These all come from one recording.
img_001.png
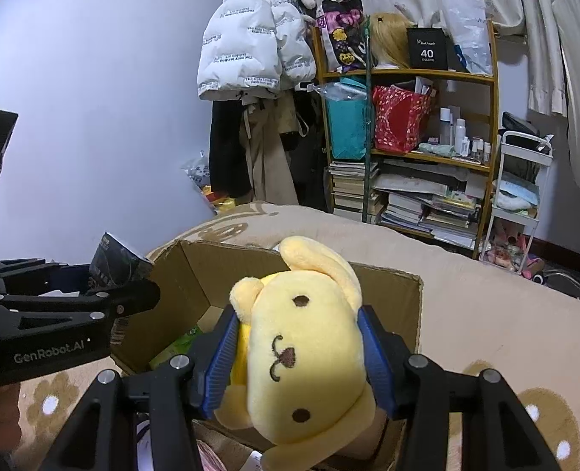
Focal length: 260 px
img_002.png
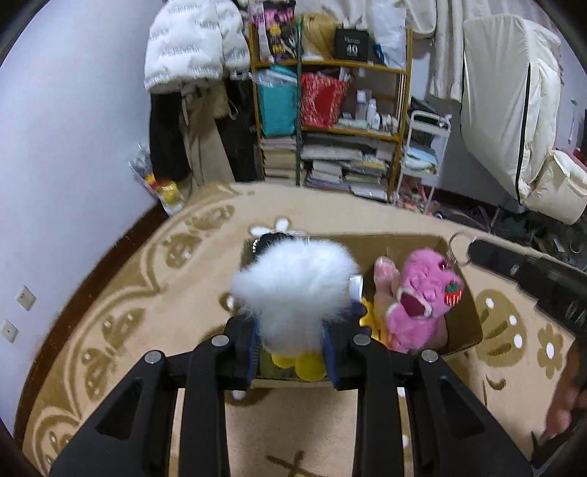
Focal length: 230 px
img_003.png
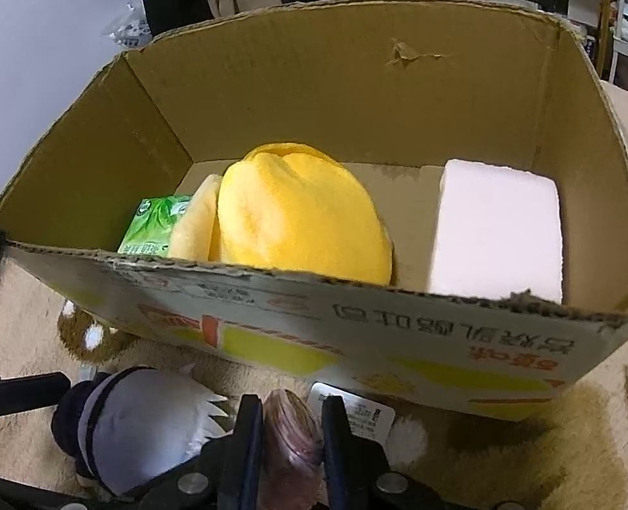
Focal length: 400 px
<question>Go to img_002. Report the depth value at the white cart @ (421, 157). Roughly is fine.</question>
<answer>88cm</answer>
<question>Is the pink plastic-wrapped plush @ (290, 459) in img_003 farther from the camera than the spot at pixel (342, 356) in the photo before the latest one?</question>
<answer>yes</answer>
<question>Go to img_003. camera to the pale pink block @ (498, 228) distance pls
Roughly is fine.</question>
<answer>14cm</answer>
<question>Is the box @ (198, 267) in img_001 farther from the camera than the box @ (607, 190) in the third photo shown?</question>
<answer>yes</answer>
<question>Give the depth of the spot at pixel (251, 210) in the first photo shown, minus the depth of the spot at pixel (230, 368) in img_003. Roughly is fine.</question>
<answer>43cm</answer>
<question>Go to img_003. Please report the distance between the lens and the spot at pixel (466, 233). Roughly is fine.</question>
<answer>14cm</answer>
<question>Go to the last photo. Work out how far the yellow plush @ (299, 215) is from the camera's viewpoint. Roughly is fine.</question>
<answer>14cm</answer>
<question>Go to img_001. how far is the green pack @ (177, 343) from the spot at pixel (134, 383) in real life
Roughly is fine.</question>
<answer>20cm</answer>
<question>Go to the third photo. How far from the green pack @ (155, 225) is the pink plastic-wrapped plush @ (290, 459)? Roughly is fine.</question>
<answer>15cm</answer>
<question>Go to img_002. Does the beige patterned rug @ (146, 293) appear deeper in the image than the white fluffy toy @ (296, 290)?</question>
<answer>yes</answer>
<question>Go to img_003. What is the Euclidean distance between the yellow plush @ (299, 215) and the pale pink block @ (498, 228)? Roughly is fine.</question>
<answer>7cm</answer>
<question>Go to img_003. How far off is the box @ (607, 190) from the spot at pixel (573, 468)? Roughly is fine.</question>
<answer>12cm</answer>
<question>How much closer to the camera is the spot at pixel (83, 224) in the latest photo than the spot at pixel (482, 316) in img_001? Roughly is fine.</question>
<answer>5cm</answer>
